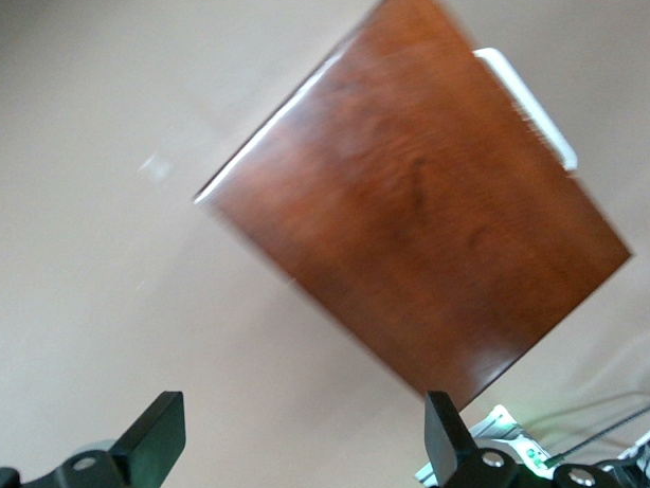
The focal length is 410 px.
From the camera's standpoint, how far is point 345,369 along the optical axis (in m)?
0.64

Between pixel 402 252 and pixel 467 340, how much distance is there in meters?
0.12

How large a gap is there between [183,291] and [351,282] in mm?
309

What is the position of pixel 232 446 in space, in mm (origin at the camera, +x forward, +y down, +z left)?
(654, 326, 149)

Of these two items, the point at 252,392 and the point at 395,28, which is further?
the point at 252,392

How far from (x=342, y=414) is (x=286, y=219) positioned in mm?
422

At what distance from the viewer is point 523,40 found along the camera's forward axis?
1.788 feet

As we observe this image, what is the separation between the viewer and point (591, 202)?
38.6 centimetres

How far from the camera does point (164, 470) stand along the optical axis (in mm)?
134

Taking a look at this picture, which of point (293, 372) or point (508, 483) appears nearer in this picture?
point (508, 483)

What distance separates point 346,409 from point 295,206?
1.388 feet

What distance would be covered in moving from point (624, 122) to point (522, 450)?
53.0 centimetres

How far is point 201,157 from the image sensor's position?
551mm

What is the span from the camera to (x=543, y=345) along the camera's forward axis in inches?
25.88

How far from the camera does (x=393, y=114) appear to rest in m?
0.35

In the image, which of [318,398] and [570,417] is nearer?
[318,398]

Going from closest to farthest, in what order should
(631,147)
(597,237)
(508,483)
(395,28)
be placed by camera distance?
(508,483) < (395,28) < (597,237) < (631,147)

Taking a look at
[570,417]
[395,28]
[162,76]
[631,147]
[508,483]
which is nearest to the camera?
[508,483]

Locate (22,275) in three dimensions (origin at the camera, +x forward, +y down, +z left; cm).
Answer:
(56.6, 4.4, 41.5)

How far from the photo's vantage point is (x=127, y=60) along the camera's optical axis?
0.52 meters

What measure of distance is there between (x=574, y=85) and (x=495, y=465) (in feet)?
2.04

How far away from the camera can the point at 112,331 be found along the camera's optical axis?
595 mm

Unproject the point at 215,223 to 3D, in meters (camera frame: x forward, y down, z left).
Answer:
(0.572, -0.028, 0.152)
